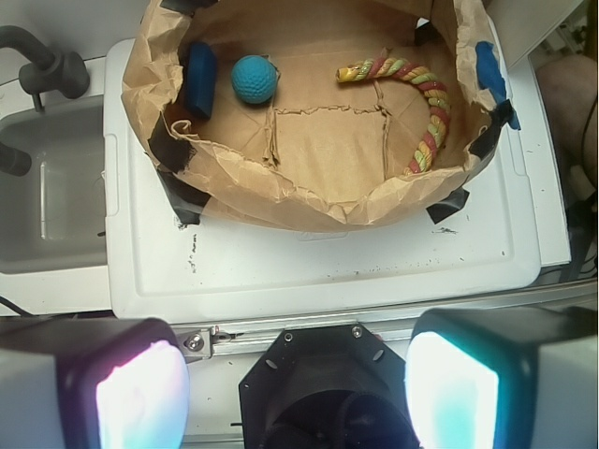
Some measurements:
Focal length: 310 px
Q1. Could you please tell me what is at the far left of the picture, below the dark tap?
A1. A grey sink

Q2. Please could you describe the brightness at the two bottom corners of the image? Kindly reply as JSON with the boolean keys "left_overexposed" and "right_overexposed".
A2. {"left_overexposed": true, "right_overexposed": true}

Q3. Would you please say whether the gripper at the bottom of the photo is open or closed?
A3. Open

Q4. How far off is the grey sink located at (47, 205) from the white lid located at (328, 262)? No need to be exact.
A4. about 31 centimeters

